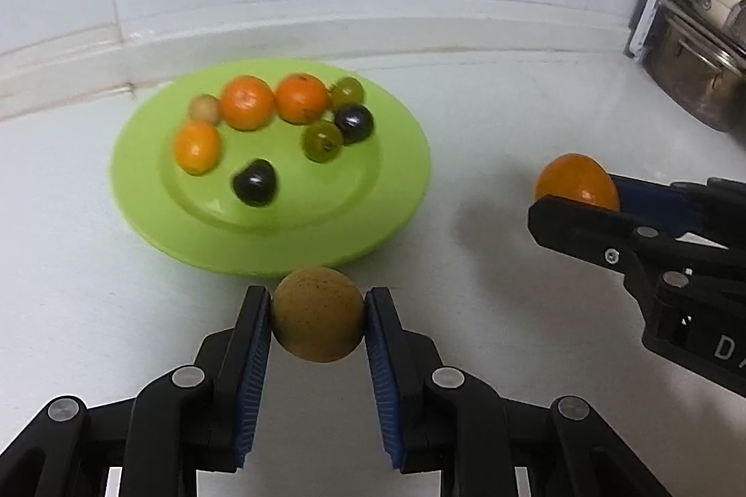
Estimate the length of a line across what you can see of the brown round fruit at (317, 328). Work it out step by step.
Physical size ~ 2.6 cm
Opposite edges: (317, 266), (317, 363)
Size in pixels = 363 - 266 = 97 px
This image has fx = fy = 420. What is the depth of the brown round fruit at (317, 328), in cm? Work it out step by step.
Depth = focal length * physical size / size in pixels = 420 * 2.6 / 97 = 11.3 cm
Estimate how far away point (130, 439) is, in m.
0.057
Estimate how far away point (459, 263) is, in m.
0.243
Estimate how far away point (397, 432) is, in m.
0.068
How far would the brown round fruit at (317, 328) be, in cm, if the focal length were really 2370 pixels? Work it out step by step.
Depth = focal length * physical size / size in pixels = 2370 * 2.6 / 97 = 63.5 cm
